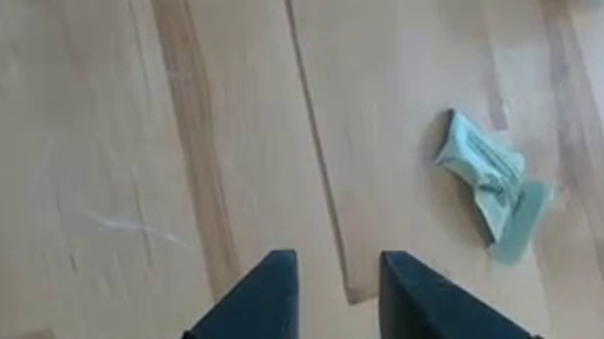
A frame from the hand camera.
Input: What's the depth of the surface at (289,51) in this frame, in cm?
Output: 21.3 cm
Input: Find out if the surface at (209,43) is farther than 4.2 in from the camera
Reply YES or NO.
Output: YES
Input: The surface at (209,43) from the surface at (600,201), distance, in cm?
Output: 17.8 cm
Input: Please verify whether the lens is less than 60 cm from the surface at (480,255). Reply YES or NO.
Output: YES
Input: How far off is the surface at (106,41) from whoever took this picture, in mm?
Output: 183 mm
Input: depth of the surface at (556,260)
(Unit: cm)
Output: 26.6 cm
